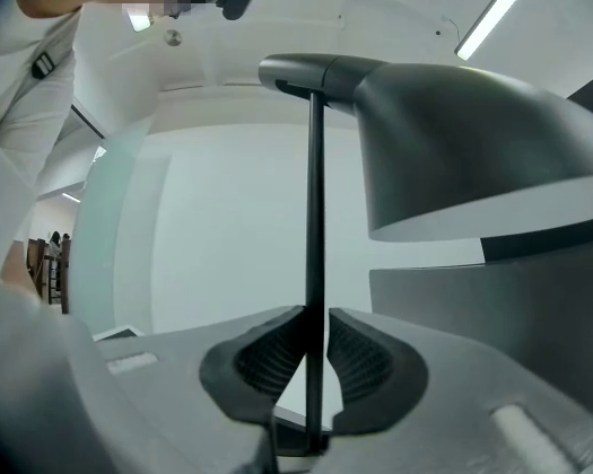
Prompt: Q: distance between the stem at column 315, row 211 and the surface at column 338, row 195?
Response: 4.7 feet

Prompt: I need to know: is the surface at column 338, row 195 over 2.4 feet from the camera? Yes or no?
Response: yes

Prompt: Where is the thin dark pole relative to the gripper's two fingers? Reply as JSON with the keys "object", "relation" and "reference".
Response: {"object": "thin dark pole", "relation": "between", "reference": "gripper fingers"}

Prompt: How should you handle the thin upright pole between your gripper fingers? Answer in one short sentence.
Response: Grip it gently but firmly and move it slowly so that it doesn't bend or tip over.

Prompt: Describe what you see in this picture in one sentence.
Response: A gripper with two dark, textured fingers is around the thin dark pole of a desk lamp with a large grey shade, in a room with white walls and ceiling lights.

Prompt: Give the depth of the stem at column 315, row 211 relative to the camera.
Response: 0.4 feet

